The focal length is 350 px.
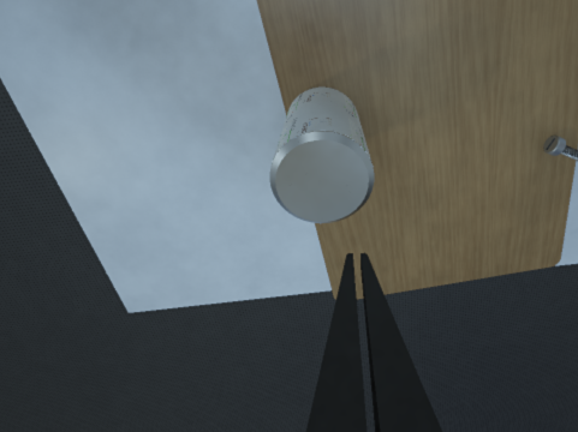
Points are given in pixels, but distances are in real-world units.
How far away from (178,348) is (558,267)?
5.689 ft

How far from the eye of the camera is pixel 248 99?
31.4cm

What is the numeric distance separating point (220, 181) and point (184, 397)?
1.94 m

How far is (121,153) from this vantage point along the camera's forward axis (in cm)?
35.6

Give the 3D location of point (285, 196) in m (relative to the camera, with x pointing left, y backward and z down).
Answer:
(0.001, -0.222, -0.014)

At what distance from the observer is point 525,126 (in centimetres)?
29.6

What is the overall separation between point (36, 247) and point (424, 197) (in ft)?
5.16

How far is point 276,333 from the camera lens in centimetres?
168.7

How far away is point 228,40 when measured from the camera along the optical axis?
28.7cm

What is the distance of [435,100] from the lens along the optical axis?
0.959 ft

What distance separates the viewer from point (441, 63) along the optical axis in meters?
0.27

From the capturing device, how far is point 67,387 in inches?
78.13

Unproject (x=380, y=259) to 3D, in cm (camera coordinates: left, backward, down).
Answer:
(-10.9, -40.1, 5.0)
